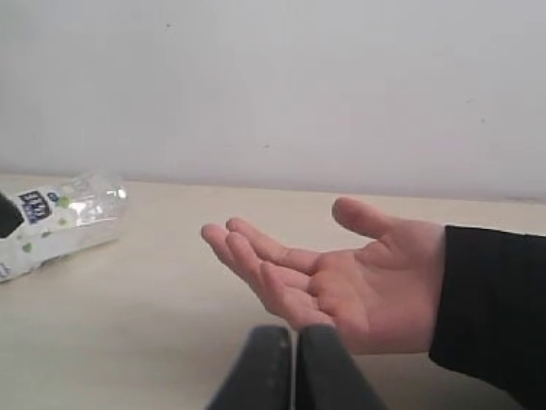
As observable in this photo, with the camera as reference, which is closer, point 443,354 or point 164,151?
point 443,354

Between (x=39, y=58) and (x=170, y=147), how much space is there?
15.3 centimetres

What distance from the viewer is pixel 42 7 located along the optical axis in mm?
684

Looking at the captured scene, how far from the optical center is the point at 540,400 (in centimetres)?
34.9

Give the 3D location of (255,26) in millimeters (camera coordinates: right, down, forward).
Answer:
(-16, -167, 663)

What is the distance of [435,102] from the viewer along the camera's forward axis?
0.676 meters

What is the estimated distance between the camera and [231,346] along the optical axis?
0.512 metres

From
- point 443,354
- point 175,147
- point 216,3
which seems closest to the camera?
point 443,354

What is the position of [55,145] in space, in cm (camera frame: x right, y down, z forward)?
(-23.0, -6.3, 76.1)

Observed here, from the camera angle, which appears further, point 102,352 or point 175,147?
point 175,147

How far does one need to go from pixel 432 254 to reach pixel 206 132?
15.80 inches

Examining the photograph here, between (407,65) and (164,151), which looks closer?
(407,65)

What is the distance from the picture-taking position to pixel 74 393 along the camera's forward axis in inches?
18.60

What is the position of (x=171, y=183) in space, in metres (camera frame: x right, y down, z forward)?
(-0.107, -0.023, 0.754)

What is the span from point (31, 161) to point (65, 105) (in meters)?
0.085

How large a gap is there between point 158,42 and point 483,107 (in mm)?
316

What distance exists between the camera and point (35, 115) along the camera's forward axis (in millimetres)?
745

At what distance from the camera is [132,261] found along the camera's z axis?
616 mm

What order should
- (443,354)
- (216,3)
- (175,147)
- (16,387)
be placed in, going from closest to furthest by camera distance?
(443,354), (16,387), (216,3), (175,147)

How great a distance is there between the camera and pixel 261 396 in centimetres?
9.2

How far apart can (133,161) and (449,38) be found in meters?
0.345

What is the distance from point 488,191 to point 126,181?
37.5cm

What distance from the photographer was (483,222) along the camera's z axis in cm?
66.7
